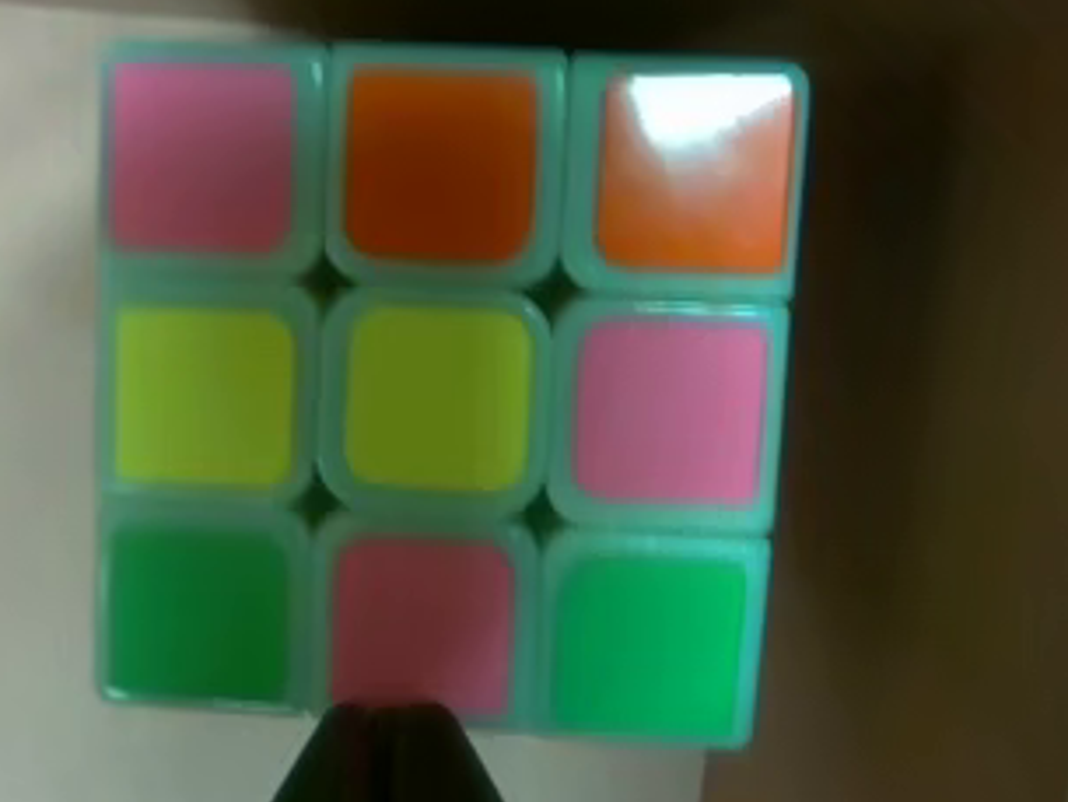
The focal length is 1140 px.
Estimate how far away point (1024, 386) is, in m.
0.08
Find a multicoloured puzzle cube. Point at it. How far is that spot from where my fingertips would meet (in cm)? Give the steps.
Where the fingertips would meet: at (369, 770), depth: about 9.5 cm
Multicoloured puzzle cube: at (446, 239), depth: about 8.9 cm
Forward = object depth - fingertip depth = 8.9 - 9.5 = -0.6 cm
Right of the fingertips: about 0.6 cm
Down from the fingertips: about -4.4 cm
Distance = sqrt(forward^2 + right^2 + down^2) = sqrt((-0.6)^2 + 0.6^2 + (-4.4)^2) = 4.5 cm
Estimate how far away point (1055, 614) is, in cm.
7.5
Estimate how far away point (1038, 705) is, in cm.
7.6
